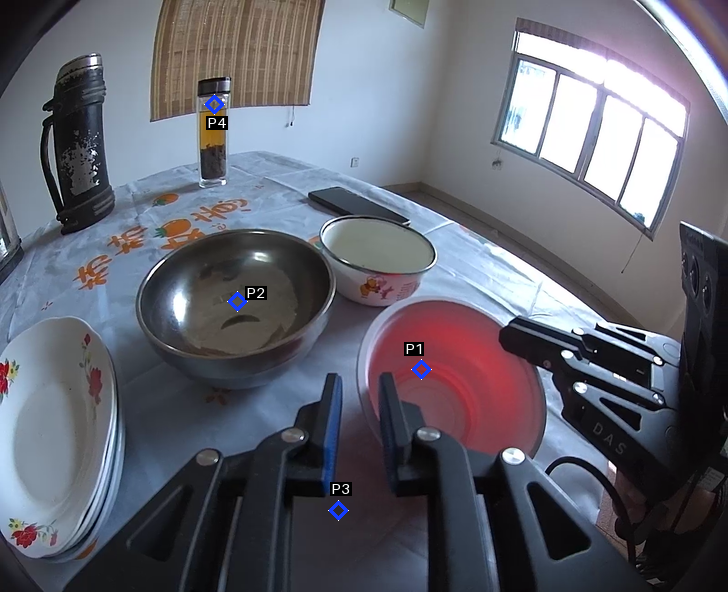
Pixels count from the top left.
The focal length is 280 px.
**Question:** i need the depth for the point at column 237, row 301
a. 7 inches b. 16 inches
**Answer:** a

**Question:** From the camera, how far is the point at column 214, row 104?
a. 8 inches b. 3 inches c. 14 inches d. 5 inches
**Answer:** c

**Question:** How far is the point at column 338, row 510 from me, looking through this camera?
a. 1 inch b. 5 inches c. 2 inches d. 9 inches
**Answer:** b

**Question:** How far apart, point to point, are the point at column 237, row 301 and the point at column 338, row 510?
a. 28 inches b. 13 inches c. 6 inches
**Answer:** c

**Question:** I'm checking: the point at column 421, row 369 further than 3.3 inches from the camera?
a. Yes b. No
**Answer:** a

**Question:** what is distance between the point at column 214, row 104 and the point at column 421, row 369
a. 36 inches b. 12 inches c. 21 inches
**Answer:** c

